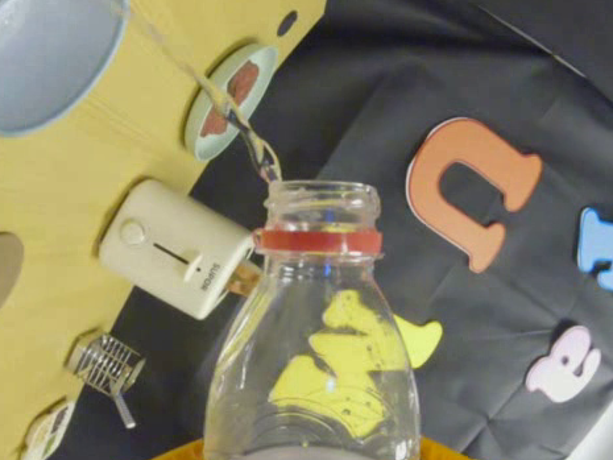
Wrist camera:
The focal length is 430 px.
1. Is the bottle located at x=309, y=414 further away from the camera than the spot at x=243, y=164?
No.
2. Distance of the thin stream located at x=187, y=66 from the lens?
About 41.4 cm.
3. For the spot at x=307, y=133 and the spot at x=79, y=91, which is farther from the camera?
The spot at x=307, y=133.
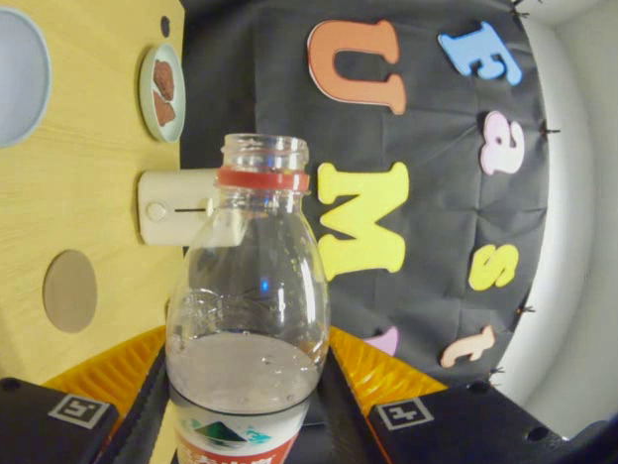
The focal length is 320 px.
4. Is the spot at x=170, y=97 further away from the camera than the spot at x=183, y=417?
Yes.
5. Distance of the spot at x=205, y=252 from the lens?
About 10.0 cm.
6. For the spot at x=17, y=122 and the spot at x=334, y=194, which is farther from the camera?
The spot at x=334, y=194.
